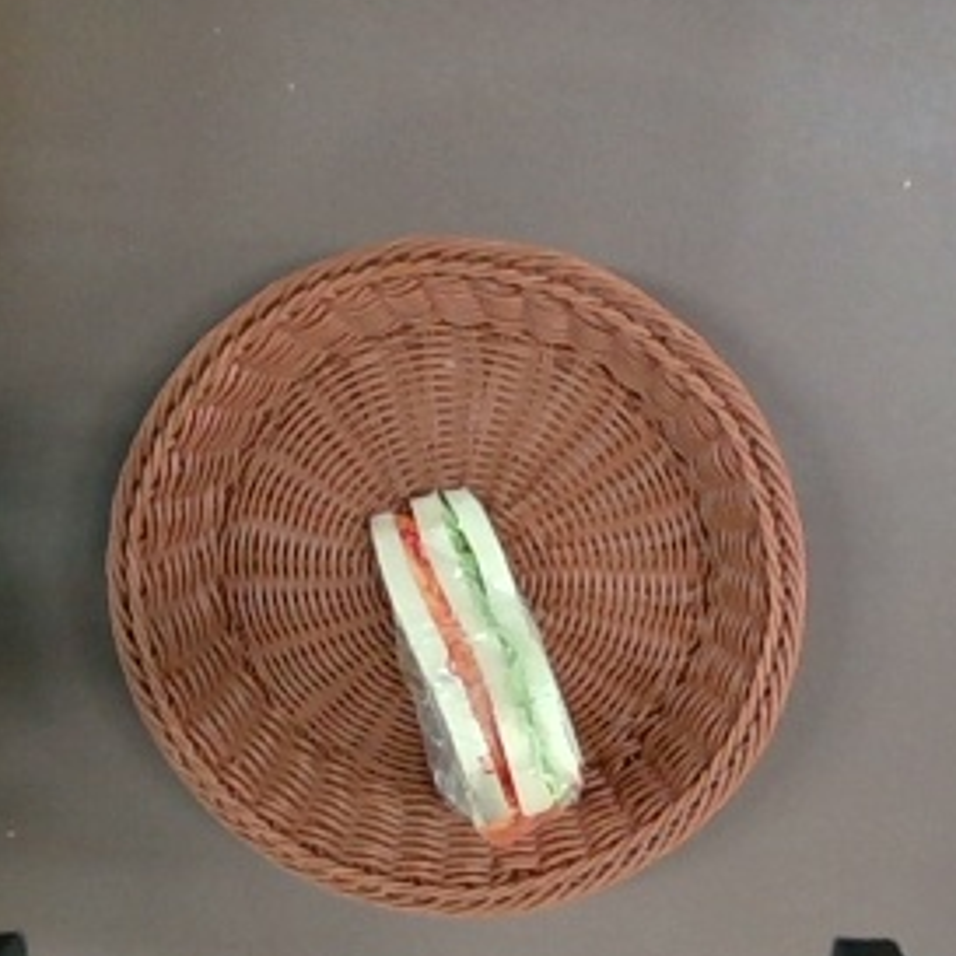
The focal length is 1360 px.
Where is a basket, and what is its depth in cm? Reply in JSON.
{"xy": [257, 400], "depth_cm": 59.0}
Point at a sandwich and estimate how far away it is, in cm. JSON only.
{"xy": [474, 663], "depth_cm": 54.4}
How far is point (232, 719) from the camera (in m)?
0.614
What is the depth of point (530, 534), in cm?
61.0
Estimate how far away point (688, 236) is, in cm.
59.0
